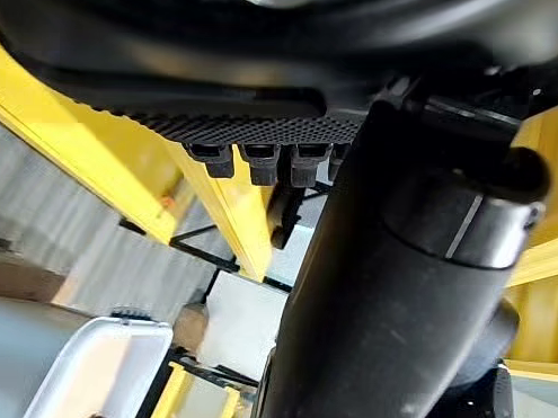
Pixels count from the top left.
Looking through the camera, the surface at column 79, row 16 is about 5 cm away.
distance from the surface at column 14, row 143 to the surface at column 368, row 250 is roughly 88 cm
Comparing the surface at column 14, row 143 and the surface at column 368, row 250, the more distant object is the surface at column 14, row 143.
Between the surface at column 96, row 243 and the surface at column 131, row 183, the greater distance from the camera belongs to the surface at column 96, row 243.
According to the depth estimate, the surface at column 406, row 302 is 6 cm from the camera.
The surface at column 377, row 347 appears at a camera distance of 7 cm.
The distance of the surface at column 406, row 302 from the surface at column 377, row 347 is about 1 cm.
